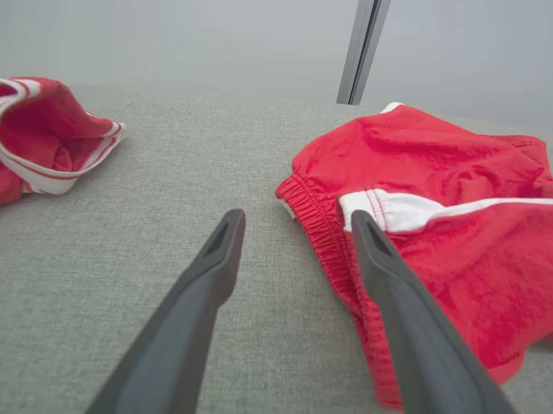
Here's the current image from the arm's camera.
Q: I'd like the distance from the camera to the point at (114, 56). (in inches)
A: 24.7 in.
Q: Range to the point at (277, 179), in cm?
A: 22.8 cm.
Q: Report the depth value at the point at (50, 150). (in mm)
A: 204 mm.
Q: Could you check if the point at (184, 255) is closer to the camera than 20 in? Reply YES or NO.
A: YES.
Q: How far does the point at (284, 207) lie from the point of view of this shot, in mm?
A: 205 mm.
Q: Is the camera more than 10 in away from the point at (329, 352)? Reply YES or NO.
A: NO.
